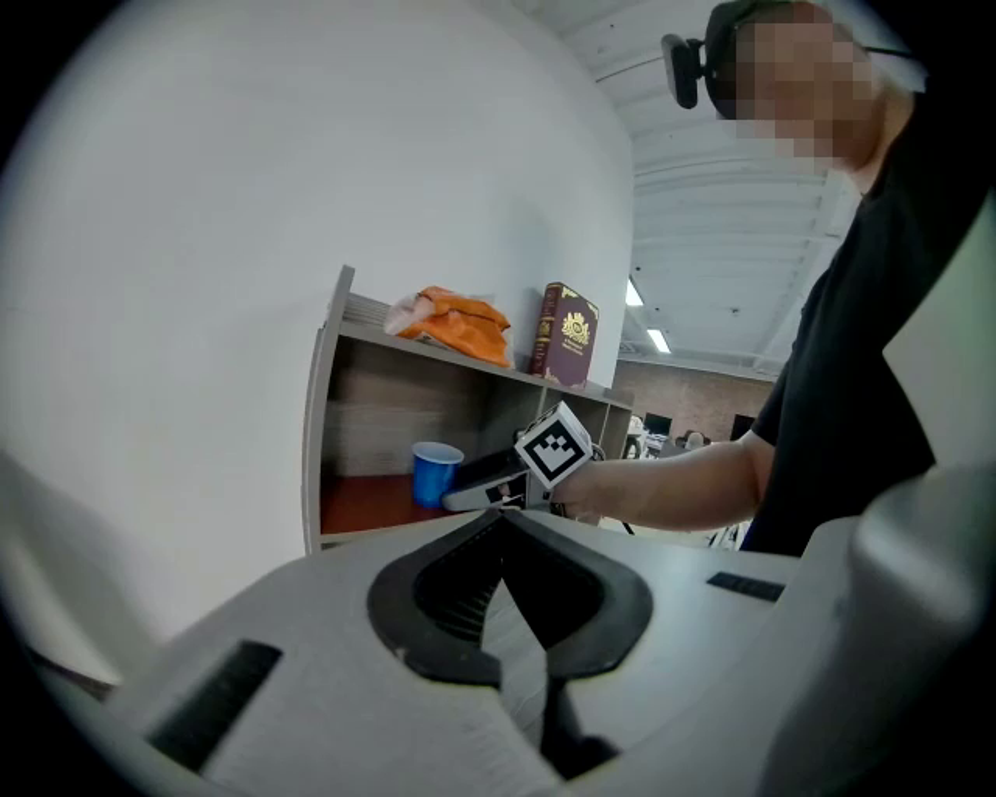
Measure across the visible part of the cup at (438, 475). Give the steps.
Real size ~ 5.8 cm
Edges: (413, 475), (455, 475)
Size in pixels = 455 - 413 = 42 px
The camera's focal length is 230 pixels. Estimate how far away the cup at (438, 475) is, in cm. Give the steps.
Depth = focal length * real size / size in pixels = 230 * 5.8 / 42 = 31.8 cm
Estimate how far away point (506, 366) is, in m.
0.33
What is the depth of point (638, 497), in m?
0.24
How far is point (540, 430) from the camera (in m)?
0.25
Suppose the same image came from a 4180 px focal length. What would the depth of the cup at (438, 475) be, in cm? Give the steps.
Depth = focal length * real size / size in pixels = 4180 * 5.8 / 42 = 577.2 cm
